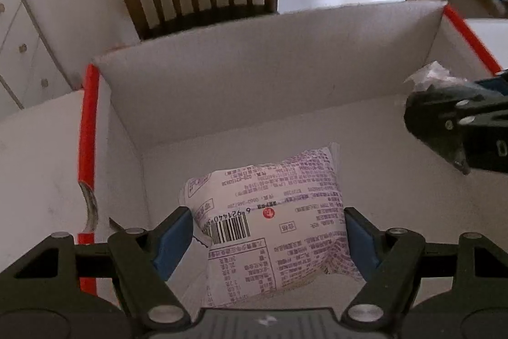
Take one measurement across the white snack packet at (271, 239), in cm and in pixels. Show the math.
Actual size ≈ 5.0 cm
Edge pixels: (258, 165), (281, 289)
Apparent size = √((281 - 258)² + (289 - 165)²) = 126 px
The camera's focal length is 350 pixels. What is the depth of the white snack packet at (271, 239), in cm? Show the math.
Distance = focal length · actual size / apparent size = 350 · 5.0 / 126 = 13.9 cm
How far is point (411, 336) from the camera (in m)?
0.050
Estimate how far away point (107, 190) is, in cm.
19.7
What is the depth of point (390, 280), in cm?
7.1
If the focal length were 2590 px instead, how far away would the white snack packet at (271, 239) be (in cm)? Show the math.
Distance = focal length · actual size / apparent size = 2590 · 5.0 / 126 = 102.8 cm
